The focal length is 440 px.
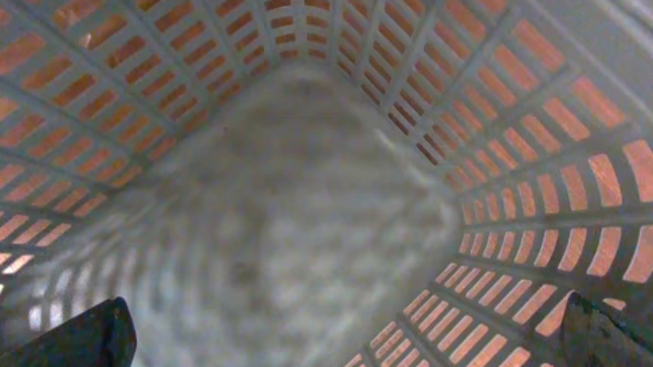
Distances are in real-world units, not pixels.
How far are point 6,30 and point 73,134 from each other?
9.6 centimetres

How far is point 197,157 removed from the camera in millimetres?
389

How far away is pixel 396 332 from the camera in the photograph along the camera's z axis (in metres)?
0.331

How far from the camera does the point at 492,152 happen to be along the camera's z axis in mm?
275

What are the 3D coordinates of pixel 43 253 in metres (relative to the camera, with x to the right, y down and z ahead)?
(-0.228, 0.057, 0.366)

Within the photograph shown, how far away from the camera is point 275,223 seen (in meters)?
0.380

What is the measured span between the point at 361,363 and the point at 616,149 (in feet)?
0.773

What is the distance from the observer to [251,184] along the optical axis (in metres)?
0.385

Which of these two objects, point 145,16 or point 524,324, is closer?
point 524,324

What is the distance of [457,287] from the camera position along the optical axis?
304mm

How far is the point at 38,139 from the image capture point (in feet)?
0.867

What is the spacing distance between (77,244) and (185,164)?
0.110 m

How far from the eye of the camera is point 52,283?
0.378 meters

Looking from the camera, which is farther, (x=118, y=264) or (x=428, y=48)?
(x=118, y=264)

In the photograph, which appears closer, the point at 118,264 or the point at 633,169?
the point at 633,169

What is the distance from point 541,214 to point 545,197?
0.012 metres

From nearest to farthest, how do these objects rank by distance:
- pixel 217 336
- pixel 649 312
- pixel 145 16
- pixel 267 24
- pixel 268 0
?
pixel 649 312
pixel 145 16
pixel 268 0
pixel 267 24
pixel 217 336

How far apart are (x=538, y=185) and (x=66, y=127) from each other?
0.285 m

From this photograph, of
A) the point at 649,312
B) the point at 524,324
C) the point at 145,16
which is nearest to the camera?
the point at 649,312

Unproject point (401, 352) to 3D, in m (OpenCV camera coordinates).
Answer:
(0.051, 0.114, 0.295)

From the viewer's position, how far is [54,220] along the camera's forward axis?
1.126ft

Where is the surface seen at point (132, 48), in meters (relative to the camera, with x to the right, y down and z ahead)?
(-0.112, -0.078, 0.255)

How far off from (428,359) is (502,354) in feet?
0.212
